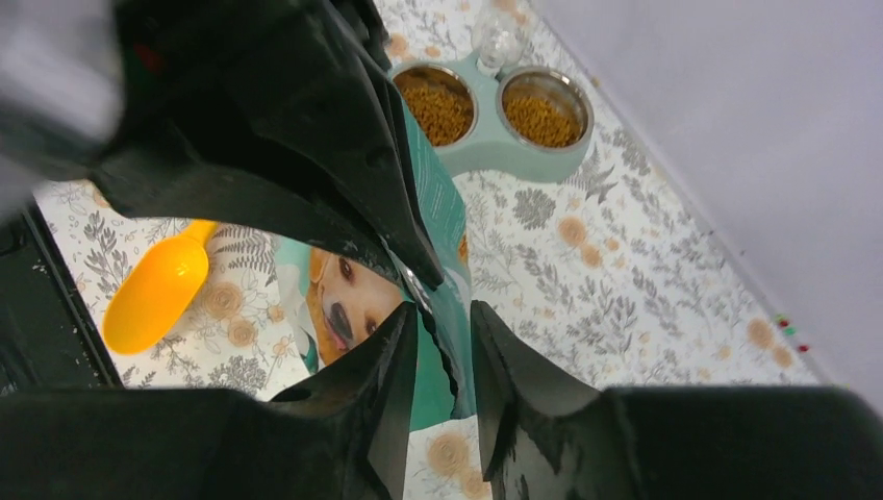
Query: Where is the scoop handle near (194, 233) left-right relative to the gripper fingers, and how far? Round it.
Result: Measured left/right from the fingertips, the scoop handle near (194, 233) sits 26 cm to the left.
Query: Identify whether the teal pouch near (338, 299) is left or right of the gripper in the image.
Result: The teal pouch near (338, 299) is positioned to the gripper's left.
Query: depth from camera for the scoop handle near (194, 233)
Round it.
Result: The estimated depth of the scoop handle near (194, 233) from the camera is 46 cm.
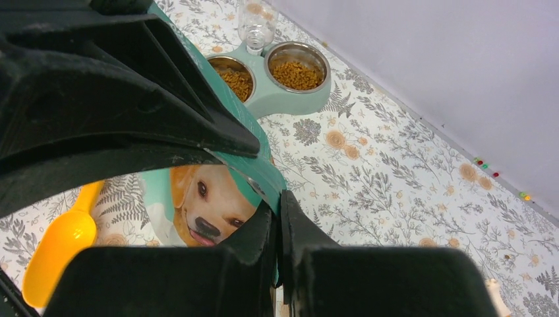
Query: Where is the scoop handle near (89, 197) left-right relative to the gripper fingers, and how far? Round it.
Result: Measured left/right from the fingertips, the scoop handle near (89, 197) sits 28 cm to the left.
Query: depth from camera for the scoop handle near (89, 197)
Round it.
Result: The estimated depth of the scoop handle near (89, 197) from the camera is 42 cm.
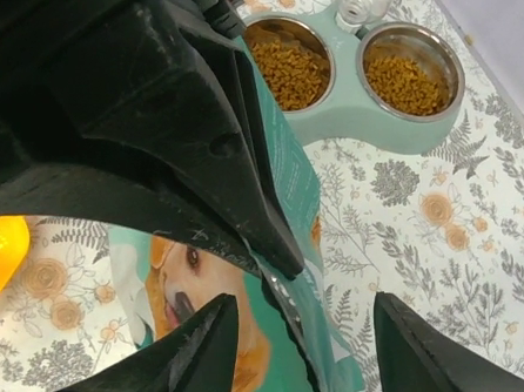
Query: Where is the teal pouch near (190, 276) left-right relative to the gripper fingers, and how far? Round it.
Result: Measured left/right from the fingertips, the teal pouch near (190, 276) sits 6 cm to the left.
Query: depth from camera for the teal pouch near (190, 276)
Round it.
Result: The estimated depth of the teal pouch near (190, 276) from the camera is 25 cm.
